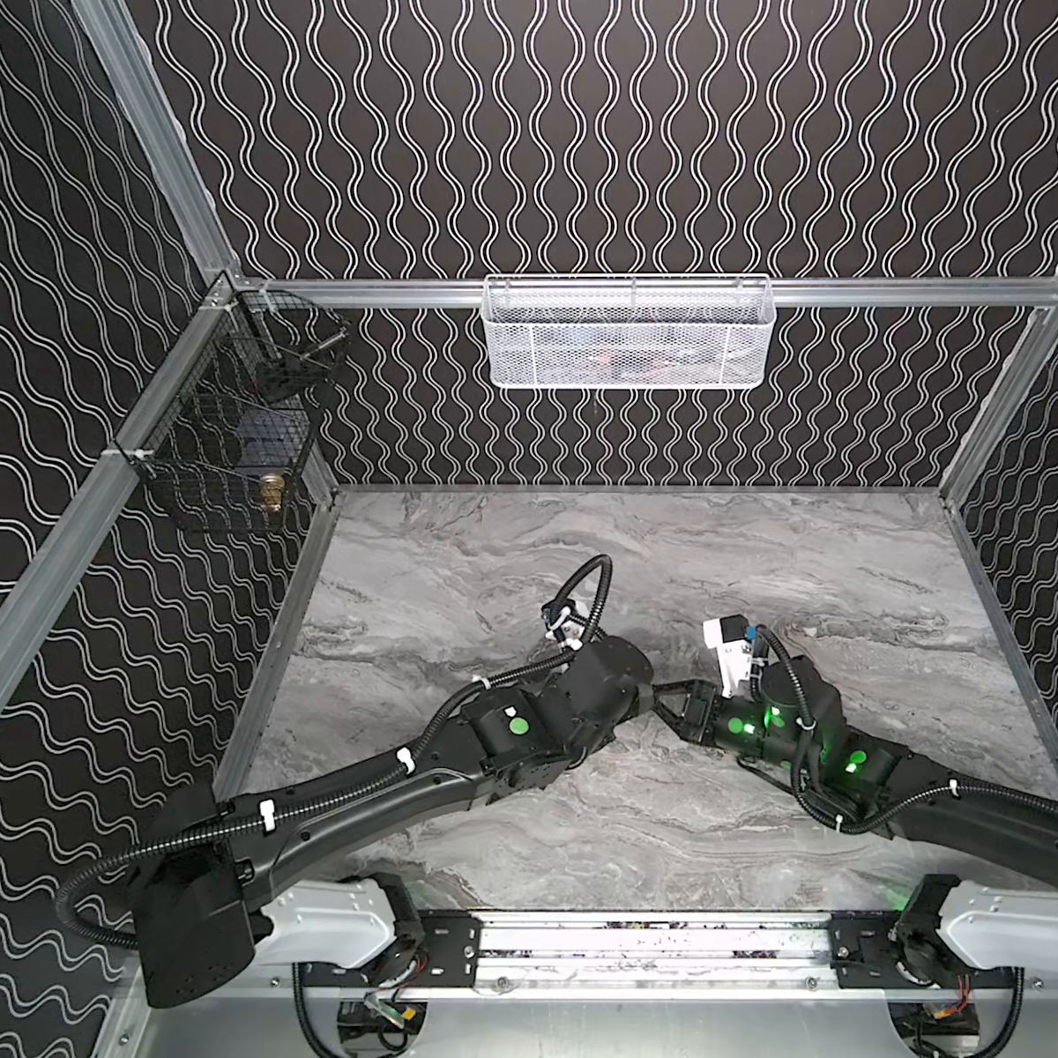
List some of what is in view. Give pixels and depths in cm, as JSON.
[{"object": "aluminium linear rail base", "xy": [569, 956], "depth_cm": 77.0}, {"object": "brass padlock in basket", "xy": [271, 484], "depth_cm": 82.1}, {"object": "aluminium horizontal back rail", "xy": [248, 293], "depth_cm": 92.7}, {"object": "white wire mesh basket", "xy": [683, 339], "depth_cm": 96.2}, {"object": "black wire mesh basket", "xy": [228, 447], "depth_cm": 94.8}]
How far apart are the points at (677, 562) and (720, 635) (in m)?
0.397
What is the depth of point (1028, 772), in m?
0.894
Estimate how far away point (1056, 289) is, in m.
0.934
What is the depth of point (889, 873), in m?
0.815
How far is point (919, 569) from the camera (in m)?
1.125
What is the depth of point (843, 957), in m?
0.749
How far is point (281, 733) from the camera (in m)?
0.930
